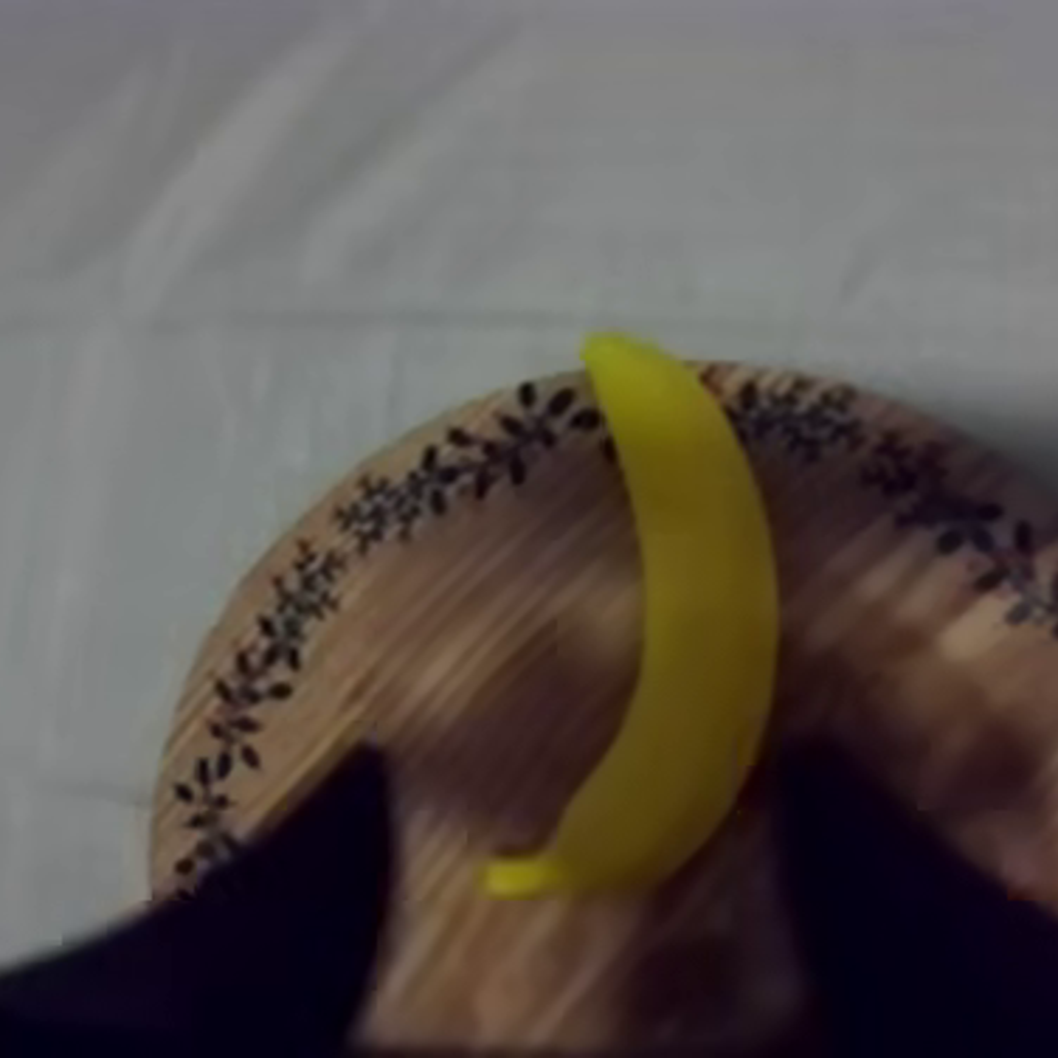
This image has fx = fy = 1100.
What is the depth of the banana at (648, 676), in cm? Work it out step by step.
True span ~ 12.7 cm
Endpoints: (608, 891), (703, 390)
Span in the image = sqrt((703 - 608)**2 + (891 - 390)**2) = 510 px
Depth = focal length * true span / span in the image = 1100 * 12.7 / 510 = 27.4 cm
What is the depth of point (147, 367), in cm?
33.3
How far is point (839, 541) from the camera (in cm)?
27.4
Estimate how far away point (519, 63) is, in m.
0.325
